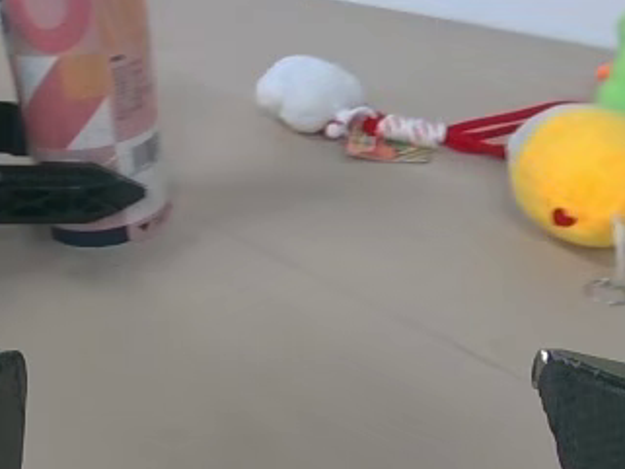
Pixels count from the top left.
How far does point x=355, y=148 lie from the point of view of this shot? 18.0 inches
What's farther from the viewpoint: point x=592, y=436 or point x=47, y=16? Point x=47, y=16
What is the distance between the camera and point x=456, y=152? 17.8 inches
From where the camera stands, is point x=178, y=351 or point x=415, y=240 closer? Point x=178, y=351
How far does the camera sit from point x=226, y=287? 12.9 inches
